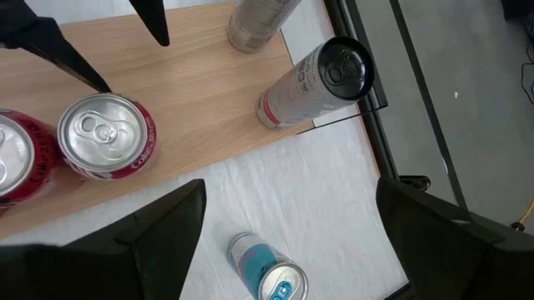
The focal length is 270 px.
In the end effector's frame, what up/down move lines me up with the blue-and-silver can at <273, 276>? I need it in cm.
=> 14.3 centimetres down
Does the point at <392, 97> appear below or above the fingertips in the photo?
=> above
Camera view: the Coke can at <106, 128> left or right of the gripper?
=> left
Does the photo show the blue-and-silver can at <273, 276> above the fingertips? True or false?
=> false
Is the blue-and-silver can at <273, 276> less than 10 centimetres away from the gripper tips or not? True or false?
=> false
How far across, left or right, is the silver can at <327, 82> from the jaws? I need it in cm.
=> 3.8 centimetres right
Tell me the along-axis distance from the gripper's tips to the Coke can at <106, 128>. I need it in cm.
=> 8.3 centimetres
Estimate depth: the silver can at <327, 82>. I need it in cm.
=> 21.2 centimetres
